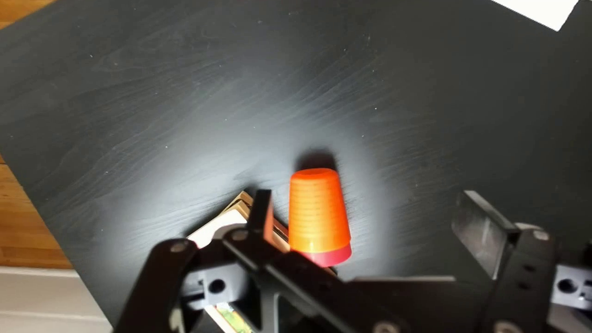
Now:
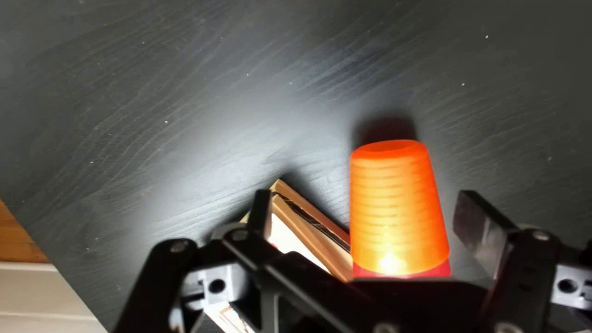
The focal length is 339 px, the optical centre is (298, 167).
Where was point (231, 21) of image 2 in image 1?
[217, 85]
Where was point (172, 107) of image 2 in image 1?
[172, 137]
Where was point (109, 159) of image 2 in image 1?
[120, 171]
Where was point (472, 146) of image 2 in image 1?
[370, 174]
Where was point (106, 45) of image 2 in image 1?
[129, 93]
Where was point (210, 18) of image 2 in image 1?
[204, 82]
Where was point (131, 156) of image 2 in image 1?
[137, 169]
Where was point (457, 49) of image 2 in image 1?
[359, 114]
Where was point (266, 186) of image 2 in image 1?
[234, 195]
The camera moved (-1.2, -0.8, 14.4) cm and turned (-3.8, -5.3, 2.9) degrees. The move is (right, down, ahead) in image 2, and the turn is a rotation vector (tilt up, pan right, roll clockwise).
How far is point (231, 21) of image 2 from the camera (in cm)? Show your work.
Same point in image 1: (217, 85)
Lens distortion: small
Without the rotation = (217, 85) rotated by (3.8, 5.3, -2.9) degrees = (244, 66)
Parallax in y = 66 − 21 = 45 px
Pixels from centre = 66 − 167 = -101 px
Depth = (focal length × move down − pixels from centre × move ahead) ÷ parallax = (339 × (-0.8) − (-101) × 14.4) ÷ 45 = (-271.2 − (-1454.4)) ÷ 45 = 1183.2 ÷ 45 = 26.3 cm
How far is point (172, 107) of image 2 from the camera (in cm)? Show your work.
Same point in image 1: (172, 137)
Lens distortion: small
Without the rotation = (172, 137) rotated by (3.8, 5.3, -2.9) degrees = (204, 121)
Parallax in x = 204 − 172 = 32 px
Pixels from centre = 204 − 298 = -94 px
Depth = (focal length × move right − pixels from centre × move ahead) ÷ parallax = (339 × (-1.2) − (-94) × 14.4) ÷ 32 = (-406.8 − (-1353.6)) ÷ 32 = 946.8 ÷ 32 = 29.6 cm
